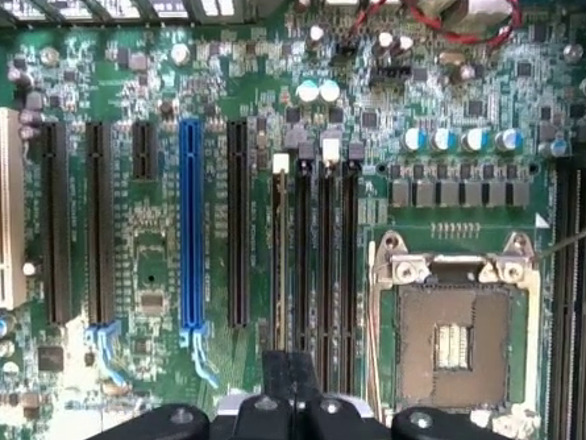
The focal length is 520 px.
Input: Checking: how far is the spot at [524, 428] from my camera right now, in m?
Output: Its depth is about 0.24 m.
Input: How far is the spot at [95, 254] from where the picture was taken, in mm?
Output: That's 217 mm.
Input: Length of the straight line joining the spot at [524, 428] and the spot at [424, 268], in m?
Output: My estimate is 0.09 m.
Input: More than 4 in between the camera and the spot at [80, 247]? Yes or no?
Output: yes
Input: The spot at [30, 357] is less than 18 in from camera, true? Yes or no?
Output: yes
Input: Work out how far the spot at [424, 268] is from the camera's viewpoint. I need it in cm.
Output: Around 23 cm.
